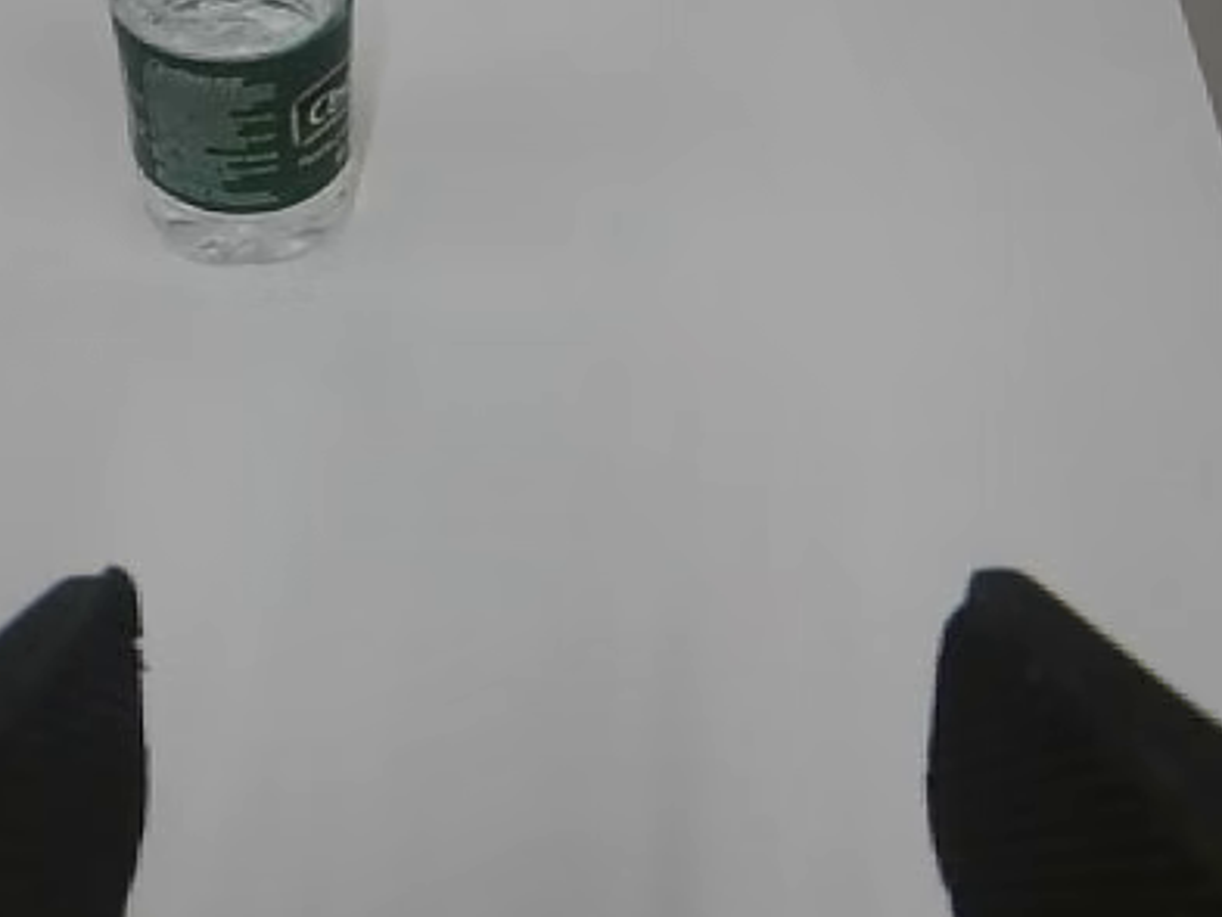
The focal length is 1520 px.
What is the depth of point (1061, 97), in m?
0.50
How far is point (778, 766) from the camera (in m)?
0.35
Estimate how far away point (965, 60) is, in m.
0.51
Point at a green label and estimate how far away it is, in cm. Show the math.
Location: (234, 135)
Endpoints: (130, 120), (350, 100)
Size in the image = √((350 − 130)² + (120 − 100)²) = 221 px
Actual size ≈ 5.5 cm
Distance from the camera = focal length × actual size / size in the image = 1520 × 5.5 / 221 = 37.8 cm
